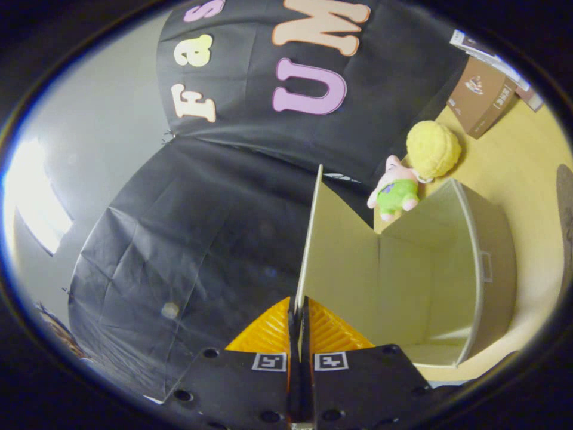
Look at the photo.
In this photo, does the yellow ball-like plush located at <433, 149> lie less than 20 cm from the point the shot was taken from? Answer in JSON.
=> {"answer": false}
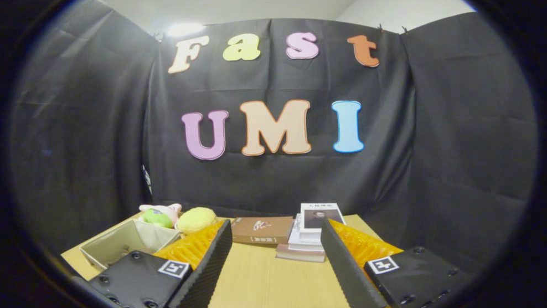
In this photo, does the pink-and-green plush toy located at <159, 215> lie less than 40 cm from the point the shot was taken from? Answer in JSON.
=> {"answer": false}
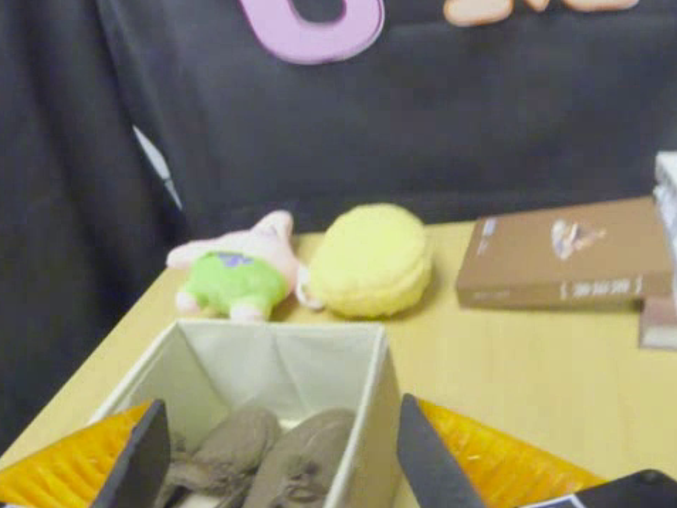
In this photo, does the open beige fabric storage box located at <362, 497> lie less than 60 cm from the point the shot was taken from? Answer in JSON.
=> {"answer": true}
